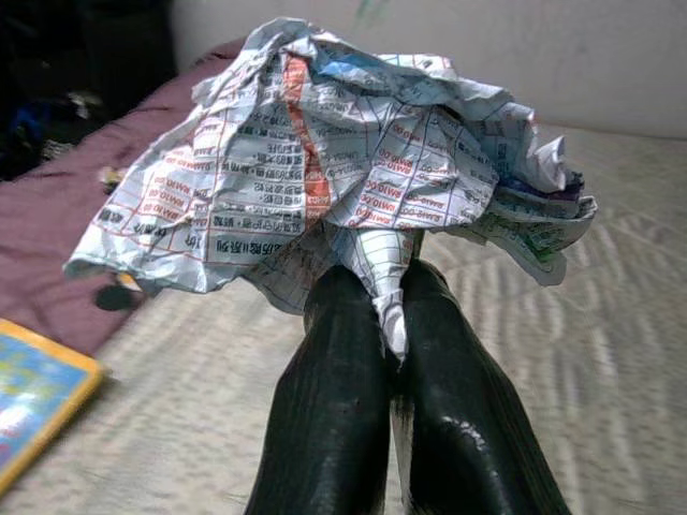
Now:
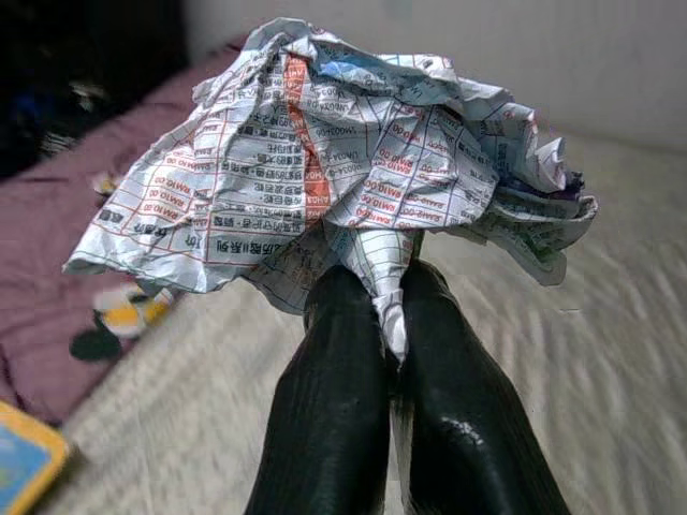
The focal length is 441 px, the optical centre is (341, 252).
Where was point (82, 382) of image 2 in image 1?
[105, 327]
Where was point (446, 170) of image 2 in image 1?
moved
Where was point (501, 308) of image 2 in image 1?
[463, 260]
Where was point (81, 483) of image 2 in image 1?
[111, 396]
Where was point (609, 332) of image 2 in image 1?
hidden
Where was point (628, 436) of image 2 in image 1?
[565, 347]
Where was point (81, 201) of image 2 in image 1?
[89, 191]
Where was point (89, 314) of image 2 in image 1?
[106, 275]
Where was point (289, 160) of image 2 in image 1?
moved
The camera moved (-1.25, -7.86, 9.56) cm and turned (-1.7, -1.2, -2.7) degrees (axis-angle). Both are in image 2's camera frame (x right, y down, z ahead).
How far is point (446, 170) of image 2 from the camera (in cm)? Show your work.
Same point in image 1: it moved, so can't triangulate
Depth ≈ 9.8 cm
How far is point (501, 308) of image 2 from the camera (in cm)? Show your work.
Same point in image 1: (463, 260)
Lens distortion: small
Corrected for the turn = (463, 260) rotated by (1.7, 1.2, 2.7) degrees = (473, 253)
Parallax in y = 253 - 308 = -55 px
Pixels from centre = 253 - 252 = 1 px
Depth = (focal length × move down - pixels from centre × move ahead) / parallax = (441 × (-7.86) - 1 × 9.56) / (-55) = (-3466.26 - 9.56) / (-55) = -3475.82 / (-55) = 63.2 cm
